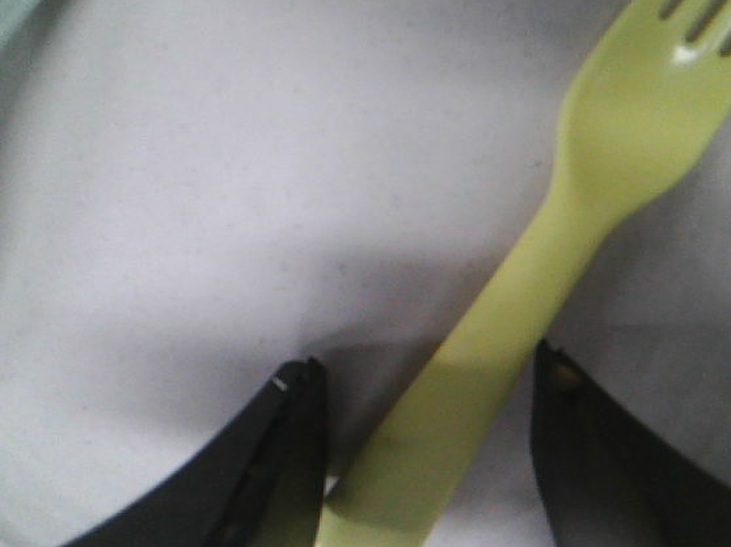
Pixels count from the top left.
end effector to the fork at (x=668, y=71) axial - 0.4 inches
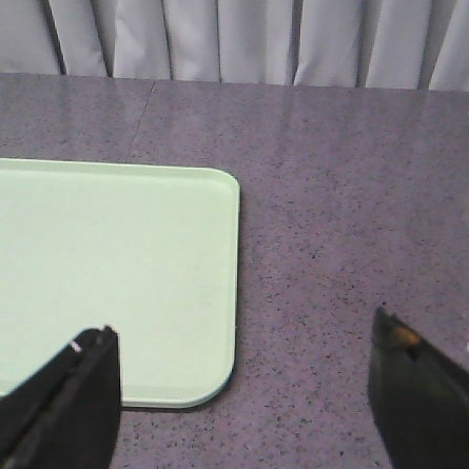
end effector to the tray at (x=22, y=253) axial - 11.4 inches
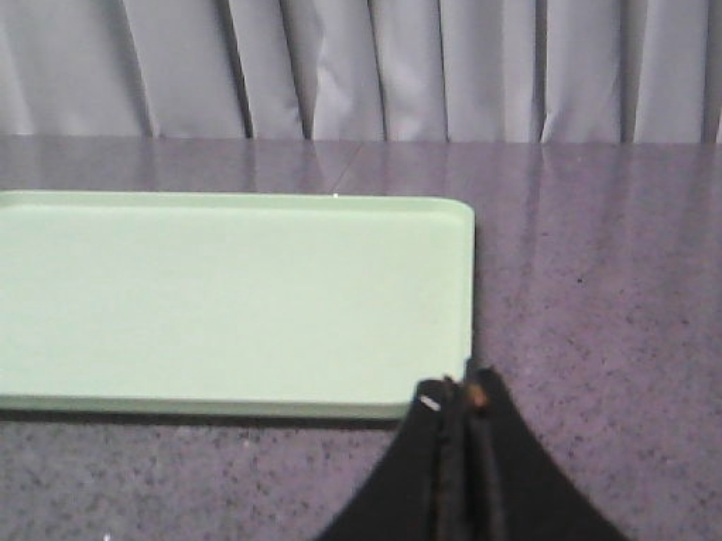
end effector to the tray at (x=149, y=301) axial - 9.8 inches
